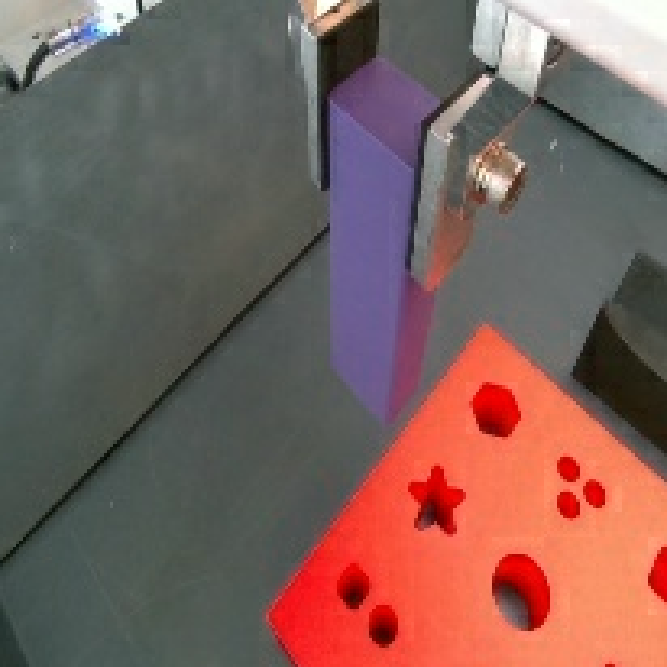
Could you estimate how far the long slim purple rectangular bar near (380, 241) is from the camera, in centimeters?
Approximately 14.8 centimeters

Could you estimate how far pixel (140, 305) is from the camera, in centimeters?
Approximately 42.6 centimeters

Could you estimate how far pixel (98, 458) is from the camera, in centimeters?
Approximately 41.5 centimeters

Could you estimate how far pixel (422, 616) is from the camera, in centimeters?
Approximately 30.8 centimeters

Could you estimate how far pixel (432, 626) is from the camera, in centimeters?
Approximately 30.6 centimeters

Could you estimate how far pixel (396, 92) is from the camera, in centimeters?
Approximately 13.7 centimeters

